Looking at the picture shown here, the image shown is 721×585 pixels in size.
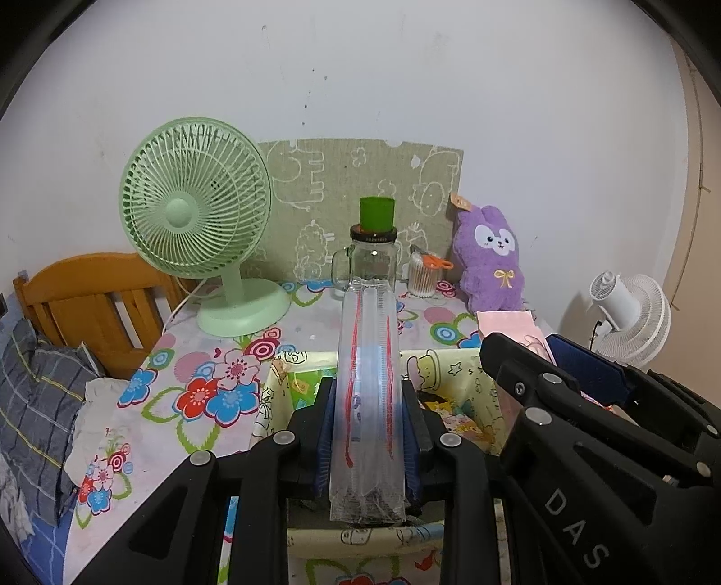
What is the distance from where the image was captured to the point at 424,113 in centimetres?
39.9

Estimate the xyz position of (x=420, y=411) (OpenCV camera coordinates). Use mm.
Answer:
(20, 34, 90)

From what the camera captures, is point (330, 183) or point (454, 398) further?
point (330, 183)

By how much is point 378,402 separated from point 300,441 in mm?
33

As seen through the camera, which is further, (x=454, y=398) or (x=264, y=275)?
(x=264, y=275)

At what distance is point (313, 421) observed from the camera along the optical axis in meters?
0.087

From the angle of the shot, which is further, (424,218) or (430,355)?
(424,218)

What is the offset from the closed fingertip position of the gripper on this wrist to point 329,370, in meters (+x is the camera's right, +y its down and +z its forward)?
(-0.026, 0.008, 0.077)

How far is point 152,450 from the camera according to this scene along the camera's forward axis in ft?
0.704

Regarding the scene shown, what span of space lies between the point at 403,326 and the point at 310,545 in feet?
1.169

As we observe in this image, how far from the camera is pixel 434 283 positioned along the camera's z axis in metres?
0.505

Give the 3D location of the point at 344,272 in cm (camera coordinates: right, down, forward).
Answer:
(-3.6, -8.4, 54.9)

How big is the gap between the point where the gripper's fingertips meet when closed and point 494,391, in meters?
0.140

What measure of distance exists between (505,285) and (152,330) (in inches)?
31.12

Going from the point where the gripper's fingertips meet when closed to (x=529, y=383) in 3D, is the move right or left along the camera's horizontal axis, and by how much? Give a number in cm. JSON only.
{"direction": "right", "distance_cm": 5.6}

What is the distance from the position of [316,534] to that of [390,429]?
8.1 centimetres

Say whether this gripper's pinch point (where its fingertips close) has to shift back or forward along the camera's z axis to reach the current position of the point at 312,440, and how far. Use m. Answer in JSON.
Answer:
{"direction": "back", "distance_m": 0.054}

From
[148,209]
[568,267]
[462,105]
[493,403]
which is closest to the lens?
[493,403]

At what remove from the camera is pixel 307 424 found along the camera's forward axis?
85 millimetres

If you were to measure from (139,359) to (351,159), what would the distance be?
742mm

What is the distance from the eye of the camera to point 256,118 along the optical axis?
37.6cm

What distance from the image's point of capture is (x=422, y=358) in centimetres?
23.4

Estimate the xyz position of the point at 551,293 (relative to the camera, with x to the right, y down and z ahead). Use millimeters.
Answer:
(521, -59, 638)

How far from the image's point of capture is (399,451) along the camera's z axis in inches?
3.48

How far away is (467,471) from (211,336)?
0.427 m

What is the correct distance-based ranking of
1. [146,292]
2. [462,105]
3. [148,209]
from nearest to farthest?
[148,209] < [462,105] < [146,292]

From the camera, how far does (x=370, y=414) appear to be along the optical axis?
95 millimetres
